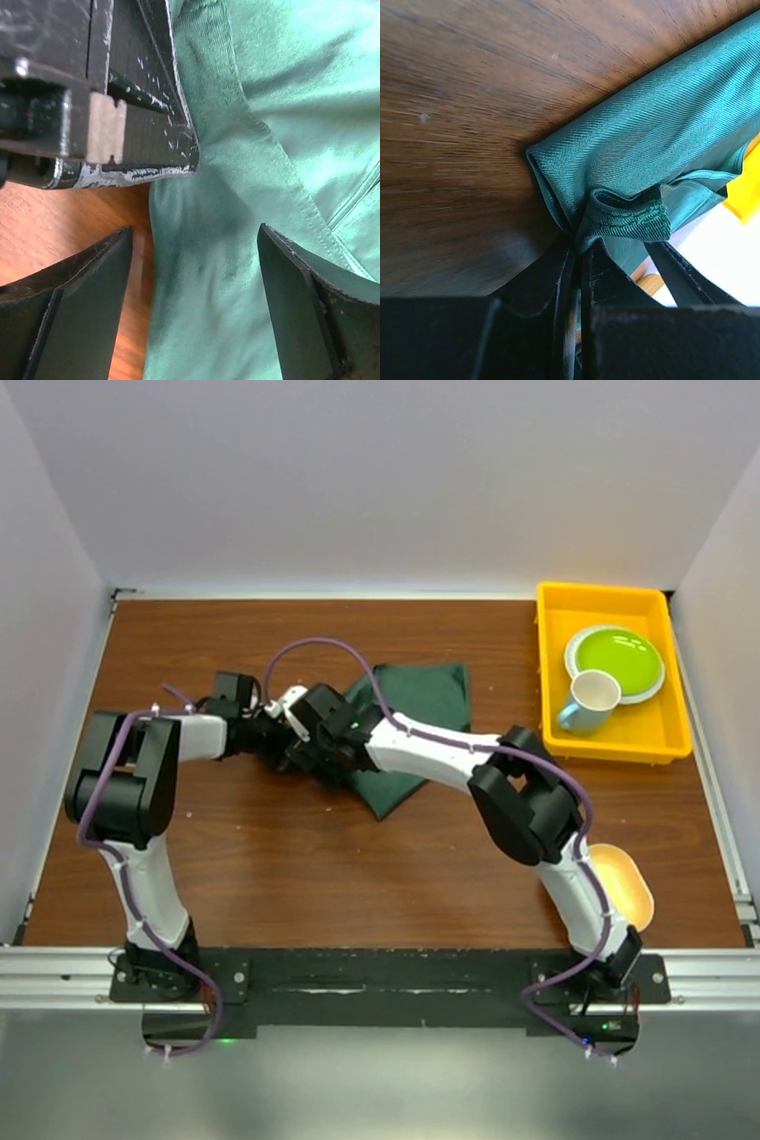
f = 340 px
the napkin located at (682,130) horizontal side vs hand: right
end effector advance needed to reach the napkin located at (682,130): 1.9 cm
